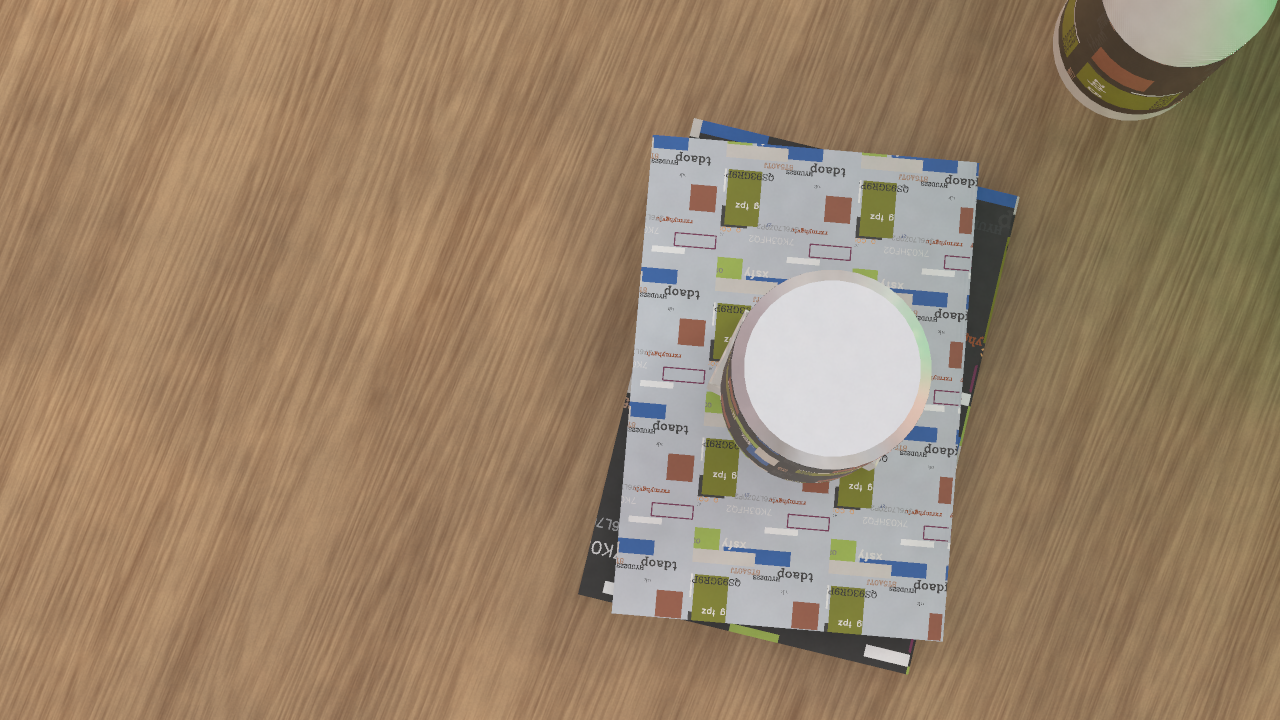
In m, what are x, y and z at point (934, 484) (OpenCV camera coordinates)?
(0.112, 0.047, 1.070)

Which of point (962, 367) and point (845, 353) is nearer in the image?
point (845, 353)

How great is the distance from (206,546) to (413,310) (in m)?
0.123

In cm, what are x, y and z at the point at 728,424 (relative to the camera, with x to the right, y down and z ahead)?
(3.2, 2.3, 101.9)

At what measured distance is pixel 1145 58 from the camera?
1004 millimetres

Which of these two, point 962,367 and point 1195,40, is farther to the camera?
point 962,367

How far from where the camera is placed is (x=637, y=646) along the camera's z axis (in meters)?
1.098

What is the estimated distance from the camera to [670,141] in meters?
1.080

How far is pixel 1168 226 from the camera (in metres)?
1.112

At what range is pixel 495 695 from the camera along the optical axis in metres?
1.096

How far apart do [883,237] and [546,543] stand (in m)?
0.178

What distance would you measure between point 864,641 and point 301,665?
0.219 metres

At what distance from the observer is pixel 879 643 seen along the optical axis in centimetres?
107.4

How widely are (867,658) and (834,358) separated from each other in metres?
0.193

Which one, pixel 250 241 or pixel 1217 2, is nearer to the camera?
pixel 1217 2

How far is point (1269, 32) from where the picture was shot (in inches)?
44.04

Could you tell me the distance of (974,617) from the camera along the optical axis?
109.9 cm
